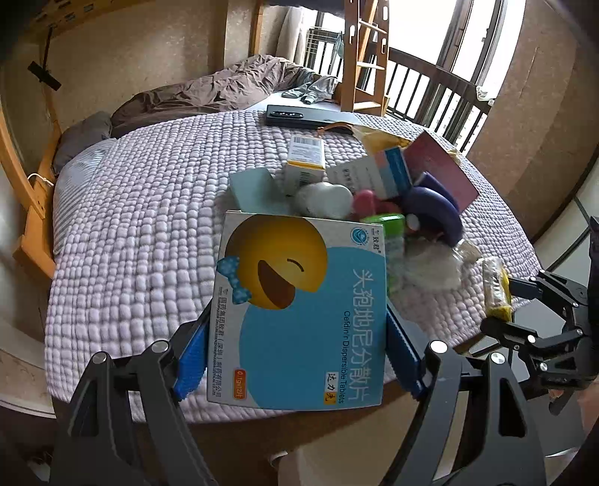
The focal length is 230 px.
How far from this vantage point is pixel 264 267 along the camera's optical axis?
0.095 m

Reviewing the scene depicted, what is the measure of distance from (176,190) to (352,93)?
4.046ft

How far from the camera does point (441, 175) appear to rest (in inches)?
7.22

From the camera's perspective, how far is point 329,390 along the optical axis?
0.079 meters

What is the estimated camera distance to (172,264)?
16.6cm

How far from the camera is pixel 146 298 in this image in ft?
0.481

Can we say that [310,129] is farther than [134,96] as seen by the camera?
No

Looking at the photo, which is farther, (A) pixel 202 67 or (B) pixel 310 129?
(A) pixel 202 67

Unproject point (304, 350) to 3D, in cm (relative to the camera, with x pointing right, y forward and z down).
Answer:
(0.4, 8.5, 4.2)

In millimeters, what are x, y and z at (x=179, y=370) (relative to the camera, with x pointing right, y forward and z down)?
(-40, 63, 43)

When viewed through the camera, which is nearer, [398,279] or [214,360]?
[214,360]

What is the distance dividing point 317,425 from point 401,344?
3.64 inches

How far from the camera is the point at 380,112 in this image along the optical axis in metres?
1.368

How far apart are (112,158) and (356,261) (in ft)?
1.185

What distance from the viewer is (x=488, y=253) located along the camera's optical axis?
224 millimetres

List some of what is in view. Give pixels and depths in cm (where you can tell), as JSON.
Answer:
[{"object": "white crumpled tissue", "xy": [324, 200], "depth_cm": 16.5}, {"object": "red-brown box", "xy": [442, 168], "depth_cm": 18.1}, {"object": "barcode", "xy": [306, 141], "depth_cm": 22.7}, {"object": "blue medicine box", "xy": [300, 310], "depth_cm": 9.0}, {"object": "yellow wrapper", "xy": [496, 288]}, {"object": "purple quilt", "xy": [149, 232], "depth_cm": 18.1}]

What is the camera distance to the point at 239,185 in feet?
0.685

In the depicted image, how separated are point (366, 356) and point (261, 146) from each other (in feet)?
0.897
